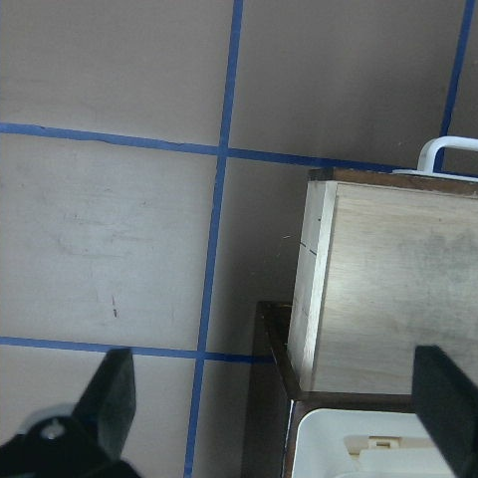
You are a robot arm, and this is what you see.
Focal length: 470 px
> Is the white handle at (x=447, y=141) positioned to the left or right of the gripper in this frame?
right
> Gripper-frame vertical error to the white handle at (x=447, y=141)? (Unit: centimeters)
up by 6.9 cm
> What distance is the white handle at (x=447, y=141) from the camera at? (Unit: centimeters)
35.9 cm
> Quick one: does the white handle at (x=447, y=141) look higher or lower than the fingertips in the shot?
higher
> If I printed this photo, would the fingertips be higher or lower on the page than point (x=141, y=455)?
higher
